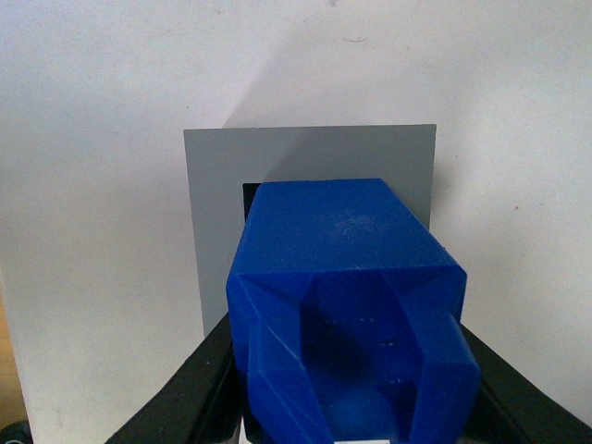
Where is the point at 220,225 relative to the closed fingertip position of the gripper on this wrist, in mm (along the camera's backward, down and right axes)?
(-28, -23, -34)

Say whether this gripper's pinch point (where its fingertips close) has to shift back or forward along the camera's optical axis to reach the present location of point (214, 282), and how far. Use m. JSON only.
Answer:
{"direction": "forward", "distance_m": 0.034}

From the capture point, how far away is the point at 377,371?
0.225 ft

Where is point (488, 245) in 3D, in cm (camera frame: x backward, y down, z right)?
(-22.3, 1.2, 11.7)

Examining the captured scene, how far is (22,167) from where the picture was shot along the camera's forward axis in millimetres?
198

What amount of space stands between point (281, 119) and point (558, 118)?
157mm

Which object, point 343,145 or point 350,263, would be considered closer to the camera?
point 350,263

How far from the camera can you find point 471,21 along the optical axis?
0.192 metres

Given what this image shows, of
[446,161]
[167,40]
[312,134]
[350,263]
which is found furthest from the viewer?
[446,161]

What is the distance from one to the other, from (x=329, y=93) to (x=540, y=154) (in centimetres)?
12.8

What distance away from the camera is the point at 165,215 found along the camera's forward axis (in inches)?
8.19

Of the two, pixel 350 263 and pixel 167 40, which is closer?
pixel 350 263

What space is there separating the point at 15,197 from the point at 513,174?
0.282 metres

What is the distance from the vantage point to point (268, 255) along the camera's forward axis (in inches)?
2.79

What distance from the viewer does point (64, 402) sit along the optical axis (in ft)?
0.762

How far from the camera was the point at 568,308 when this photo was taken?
0.237 m

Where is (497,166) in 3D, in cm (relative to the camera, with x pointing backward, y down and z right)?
(-21.1, -3.4, 11.6)

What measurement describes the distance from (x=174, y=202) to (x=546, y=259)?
0.228m

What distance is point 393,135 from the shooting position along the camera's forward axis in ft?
0.408

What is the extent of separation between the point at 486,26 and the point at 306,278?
0.651 ft

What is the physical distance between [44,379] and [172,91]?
0.636ft

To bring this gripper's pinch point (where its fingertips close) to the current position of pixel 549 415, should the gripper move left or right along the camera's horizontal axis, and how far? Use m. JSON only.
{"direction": "right", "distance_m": 0.035}

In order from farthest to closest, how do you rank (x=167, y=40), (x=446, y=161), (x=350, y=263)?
(x=446, y=161), (x=167, y=40), (x=350, y=263)

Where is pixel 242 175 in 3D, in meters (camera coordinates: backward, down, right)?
(-0.125, -0.017, -0.018)

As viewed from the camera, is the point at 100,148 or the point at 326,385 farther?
the point at 100,148

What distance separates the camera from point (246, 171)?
12.4cm

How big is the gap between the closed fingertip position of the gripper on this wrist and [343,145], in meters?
0.055
